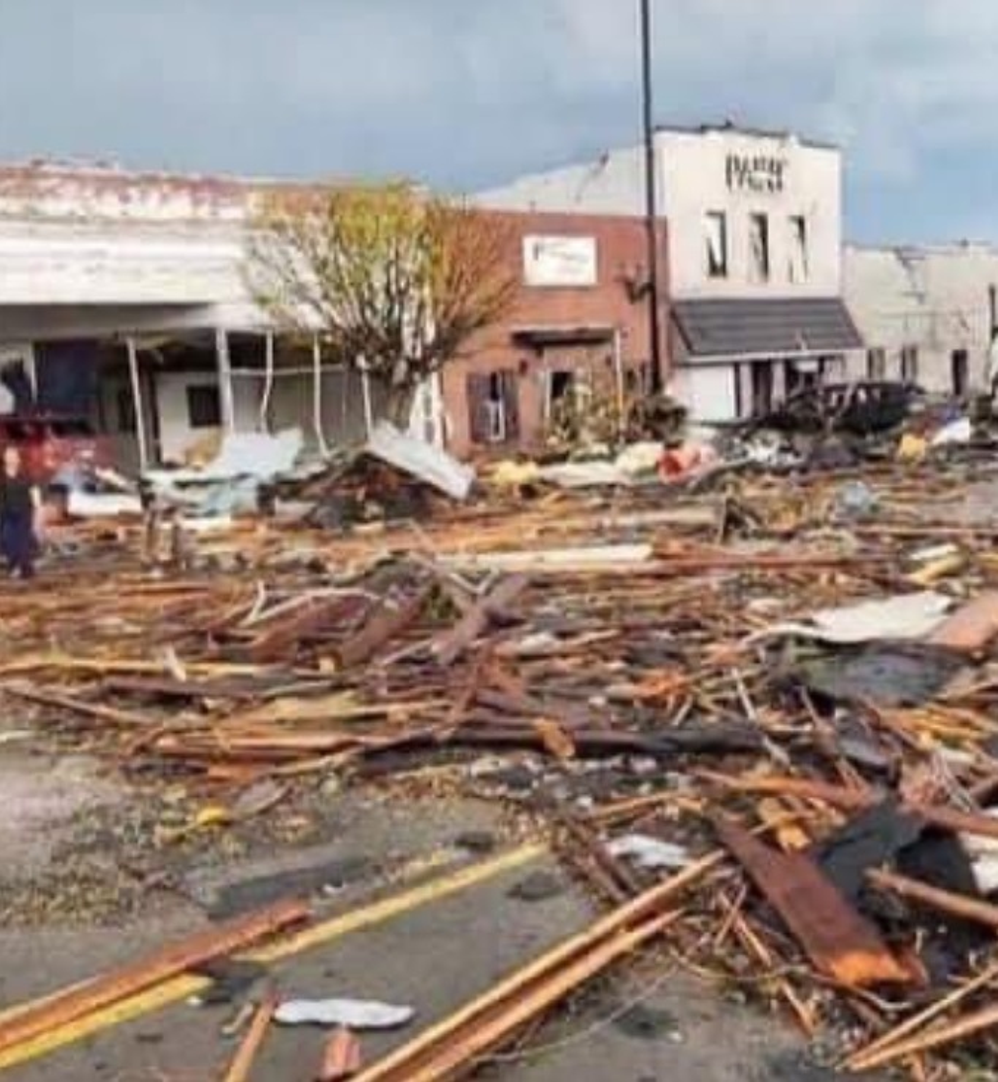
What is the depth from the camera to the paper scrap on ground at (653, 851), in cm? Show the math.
Edge pixels: (609, 841), (687, 864)
Actual span parallel to the image plane ~ 34.7 cm
Apparent span = sqrt((687 - 609)**2 + (864 - 841)**2) = 81 px
Focal length ~ 1620 px
Depth = focal length * actual span / apparent span = 1620 * 34.7 / 81 = 694.0 cm
